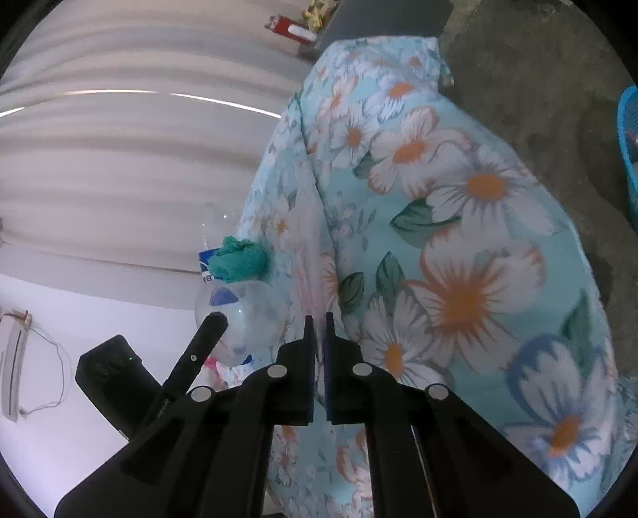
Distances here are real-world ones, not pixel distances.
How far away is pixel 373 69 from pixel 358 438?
28.4 cm

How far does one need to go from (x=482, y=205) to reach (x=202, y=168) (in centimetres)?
124.6

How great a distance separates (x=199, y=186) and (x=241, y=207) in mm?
265

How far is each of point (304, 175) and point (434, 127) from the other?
15.1 centimetres

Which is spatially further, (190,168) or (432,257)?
(190,168)

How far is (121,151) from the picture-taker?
0.817 m

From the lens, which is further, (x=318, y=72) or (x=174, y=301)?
(x=174, y=301)

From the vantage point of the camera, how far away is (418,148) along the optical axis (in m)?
0.119

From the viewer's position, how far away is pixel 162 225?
1.202 m

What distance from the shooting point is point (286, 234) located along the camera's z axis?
0.849ft

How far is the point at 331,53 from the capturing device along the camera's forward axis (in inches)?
9.73

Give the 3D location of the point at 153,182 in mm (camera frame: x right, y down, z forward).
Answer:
(-837, -419, 1009)

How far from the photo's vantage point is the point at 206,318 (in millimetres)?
184

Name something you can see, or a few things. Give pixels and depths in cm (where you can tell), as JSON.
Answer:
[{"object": "green wad", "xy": [237, 261], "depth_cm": 28.0}, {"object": "clear plastic bag", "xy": [243, 314]}, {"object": "flowered cloth", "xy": [458, 238], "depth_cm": 9.5}]

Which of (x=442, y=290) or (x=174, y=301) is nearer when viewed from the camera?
(x=442, y=290)

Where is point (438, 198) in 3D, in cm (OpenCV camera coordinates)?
(5.9, -3.2, 10.6)

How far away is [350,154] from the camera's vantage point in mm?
181

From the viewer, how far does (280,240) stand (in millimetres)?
272
